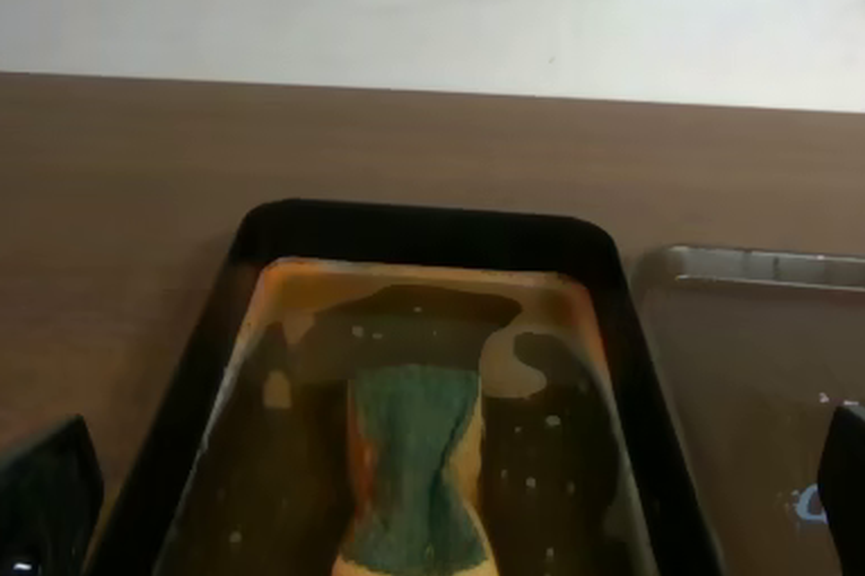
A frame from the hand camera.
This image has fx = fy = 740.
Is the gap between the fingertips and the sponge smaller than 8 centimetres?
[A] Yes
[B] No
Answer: B
